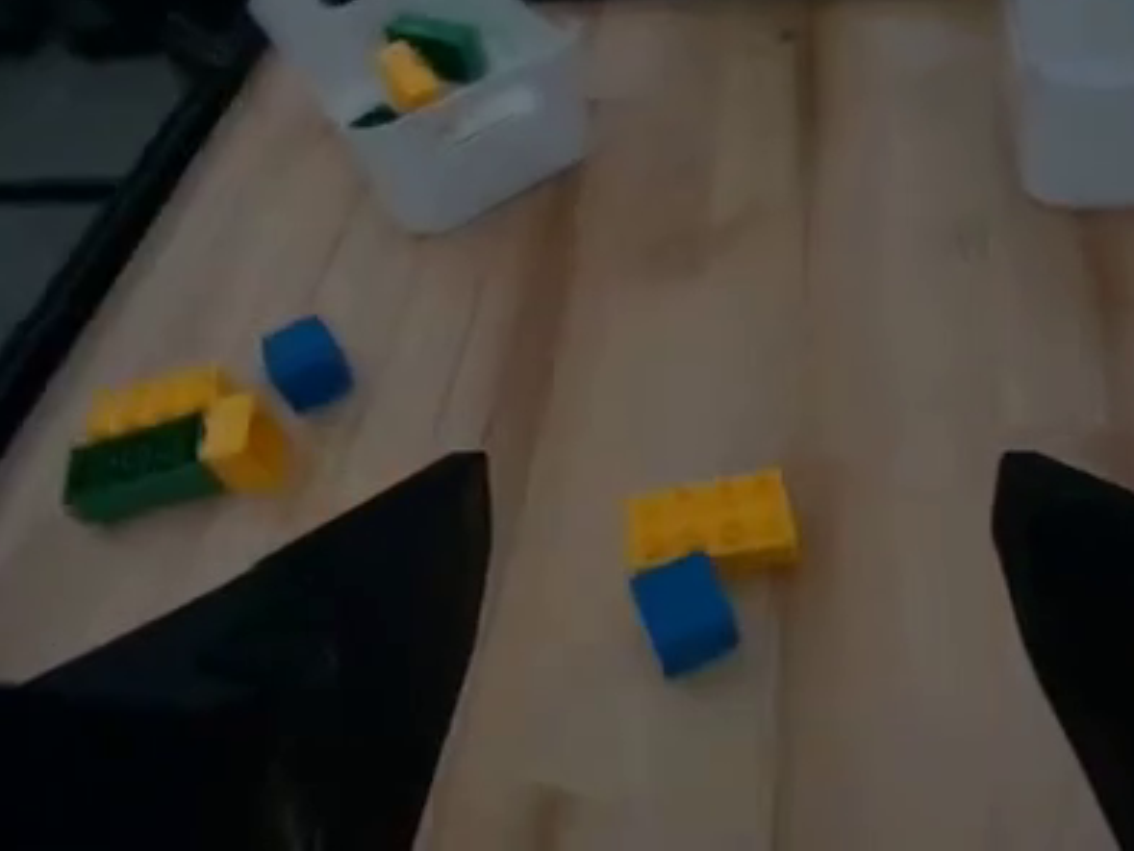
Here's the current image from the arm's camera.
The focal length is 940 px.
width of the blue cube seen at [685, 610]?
I'd say 2.9 centimeters.

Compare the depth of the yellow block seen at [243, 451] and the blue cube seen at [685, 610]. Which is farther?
The yellow block lies farther out.

